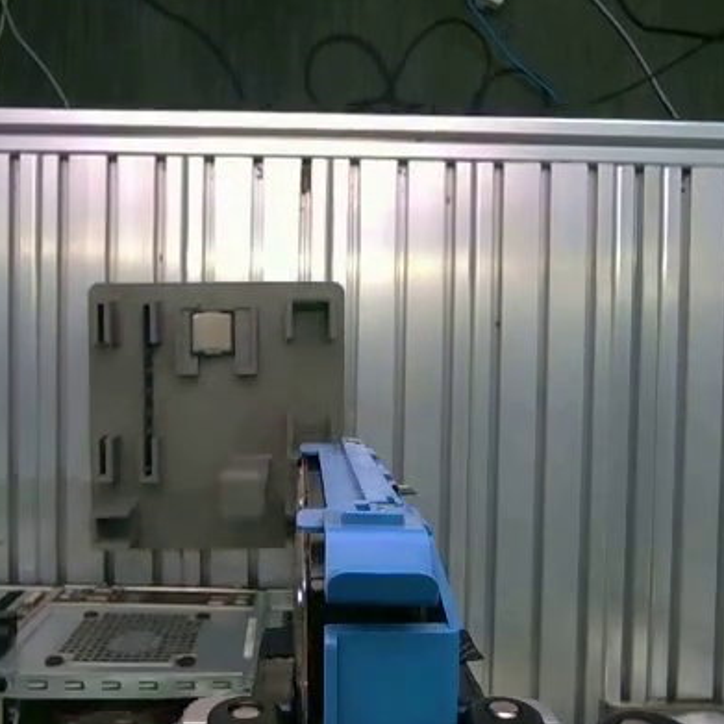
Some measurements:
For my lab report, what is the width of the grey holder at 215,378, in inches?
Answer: About 8.1 in, judging by the image.
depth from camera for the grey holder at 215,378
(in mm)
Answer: Looks like 599 mm.
